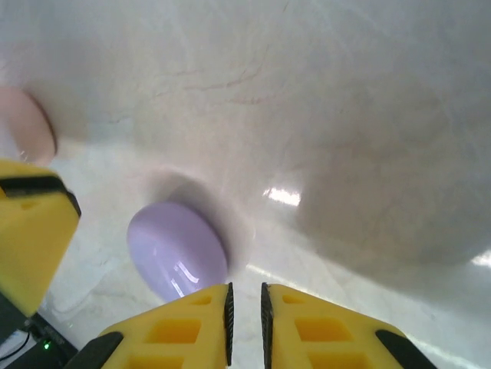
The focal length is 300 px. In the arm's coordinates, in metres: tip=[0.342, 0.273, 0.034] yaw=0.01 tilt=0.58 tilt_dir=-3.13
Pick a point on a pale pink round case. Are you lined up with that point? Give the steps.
Pale pink round case: at (27, 123)
Spot straight below the gripper: (280, 257)
Offset right in the image: about -0.144 m
Offset up in the image: about 0.033 m
Image right, in the arm's axes = (cos(yaw), sin(yaw)) = (cos(0.01), sin(0.01)) = (1.000, 0.010)
Image up, in the arm's axes = (-sin(yaw), cos(yaw)) = (-0.010, 1.000)
Move = offset right * image right + offset up * image up = -0.144 * (1.000, 0.010) + 0.033 * (-0.010, 1.000) = (-0.144, 0.032) m
Goal = tip + move = (0.342, 0.273) + (-0.144, 0.032) = (0.198, 0.305) m
Distance to move = sqrt((-0.144)^2 + 0.032^2) = 0.148 m
Lined up (within 0.02 m)? 0.148 >= 0.02, so no
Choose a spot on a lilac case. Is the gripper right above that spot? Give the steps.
Lilac case: at (176, 246)
Spot straight below the gripper: (280, 257)
Offset right in the image: about -0.036 m
Offset up in the image: about 0.000 m
Image right, in the arm's axes = (cos(yaw), sin(yaw)) = (cos(0.01), sin(0.01)) = (1.000, 0.010)
Image up, in the arm's axes = (-sin(yaw), cos(yaw)) = (-0.010, 1.000)
Move = offset right * image right + offset up * image up = -0.036 * (1.000, 0.010) + 0.000 * (-0.010, 1.000) = (-0.036, 0.000) m
Goal = tip + move = (0.342, 0.273) + (-0.036, 0.000) = (0.306, 0.273) m
Distance to move = sqrt((-0.036)^2 + 0.000^2) = 0.036 m
Lined up (within 0.02 m)? 0.036 >= 0.02, so no
